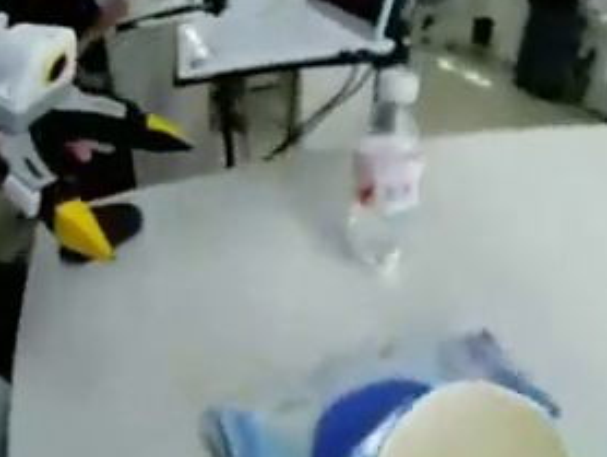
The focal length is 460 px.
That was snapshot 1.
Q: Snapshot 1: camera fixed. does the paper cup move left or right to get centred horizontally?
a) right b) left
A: b)
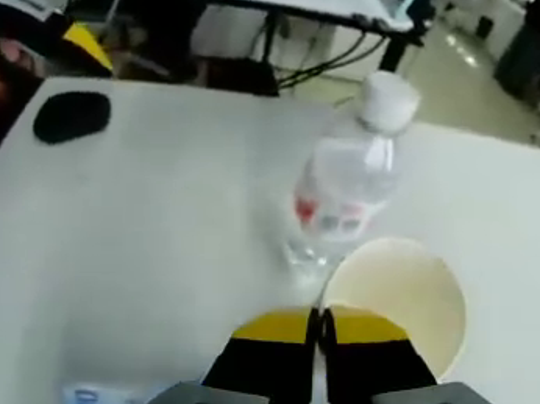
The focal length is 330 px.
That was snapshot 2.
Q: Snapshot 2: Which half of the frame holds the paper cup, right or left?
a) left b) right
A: b)
